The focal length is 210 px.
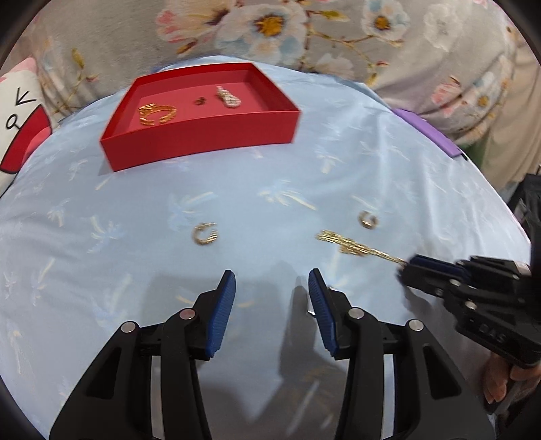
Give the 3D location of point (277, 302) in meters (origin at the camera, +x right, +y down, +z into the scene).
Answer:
(0.004, 0.053, 0.127)

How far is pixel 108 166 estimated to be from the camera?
0.661ft

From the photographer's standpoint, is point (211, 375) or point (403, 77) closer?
point (211, 375)

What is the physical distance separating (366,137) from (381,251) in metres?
0.234

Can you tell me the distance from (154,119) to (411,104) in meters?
0.753

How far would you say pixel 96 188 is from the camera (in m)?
0.175

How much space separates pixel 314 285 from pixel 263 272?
4.6 centimetres

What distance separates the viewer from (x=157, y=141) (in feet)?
0.634

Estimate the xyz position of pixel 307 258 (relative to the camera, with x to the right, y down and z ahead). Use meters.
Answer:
(0.027, 0.029, 0.151)

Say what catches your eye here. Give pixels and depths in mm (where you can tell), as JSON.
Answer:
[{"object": "small gold earring", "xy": [368, 220], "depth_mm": 184}, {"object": "gold hoop earring", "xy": [204, 233]}, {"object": "gold chain necklace", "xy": [351, 245]}, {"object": "red tray", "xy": [202, 142], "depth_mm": 218}, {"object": "gold bracelet", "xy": [157, 113]}]

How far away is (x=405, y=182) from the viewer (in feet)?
0.799

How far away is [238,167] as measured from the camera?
0.708 feet

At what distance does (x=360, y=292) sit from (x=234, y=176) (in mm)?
158

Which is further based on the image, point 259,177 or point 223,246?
point 259,177

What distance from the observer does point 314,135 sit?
285mm

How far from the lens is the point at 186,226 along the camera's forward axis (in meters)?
0.158

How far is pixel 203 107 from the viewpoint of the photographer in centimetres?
29.6

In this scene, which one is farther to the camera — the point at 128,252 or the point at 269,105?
the point at 269,105
